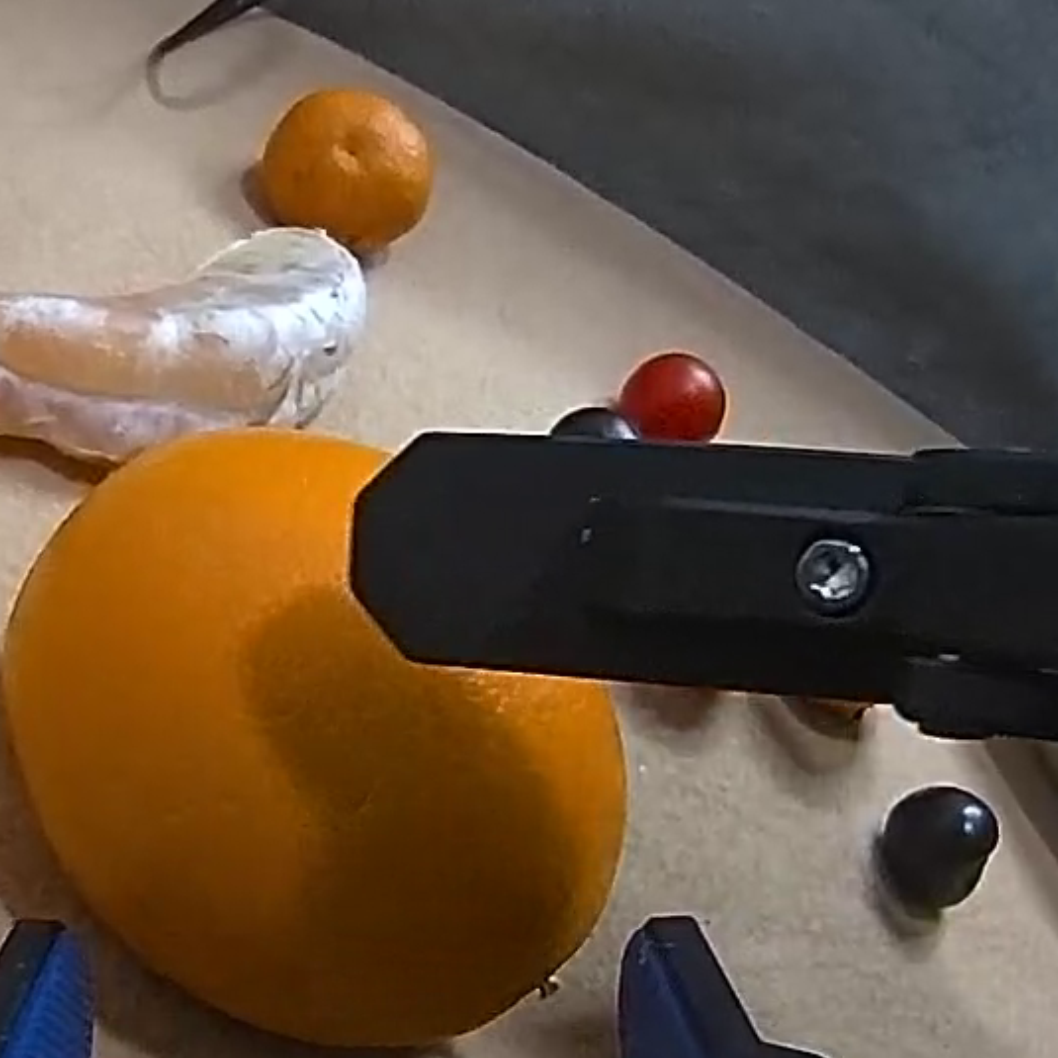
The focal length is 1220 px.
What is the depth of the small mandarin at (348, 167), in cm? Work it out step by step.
Physical span ~ 3.7 cm
Edges: (267, 137), (430, 199)
Span in pixels = sqrt((430 - 267)**2 + (199 - 137)**2) = 174 px
Depth = focal length * physical span / span in pixels = 1220 * 3.7 / 174 = 25.9 cm
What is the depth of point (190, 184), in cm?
24.2
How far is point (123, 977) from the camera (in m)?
0.133
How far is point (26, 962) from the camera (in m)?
0.107
